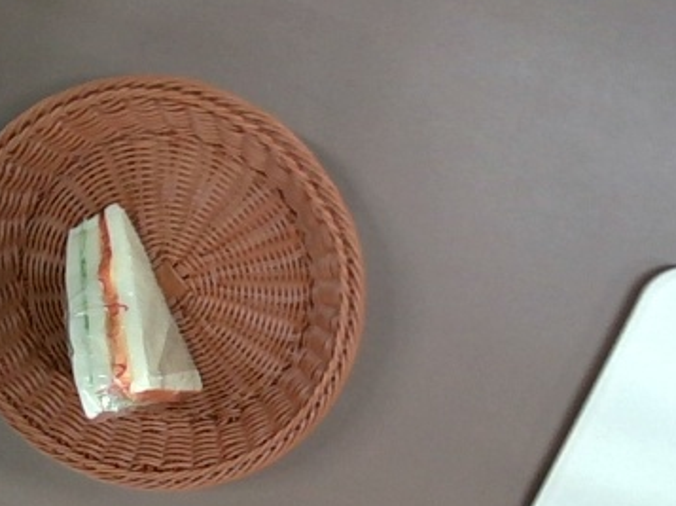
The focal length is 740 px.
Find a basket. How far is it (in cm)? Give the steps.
Pixel: (241, 218)
Opposite edges: (155, 78), (155, 487)
Apparent size = 487 − 78 = 409 px
Real size ≈ 28.8 cm
Distance from the camera = focal length × real size / apparent size = 740 × 28.8 / 409 = 52.1 cm
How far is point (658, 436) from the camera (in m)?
0.586
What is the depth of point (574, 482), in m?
0.596
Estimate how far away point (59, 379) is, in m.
0.562
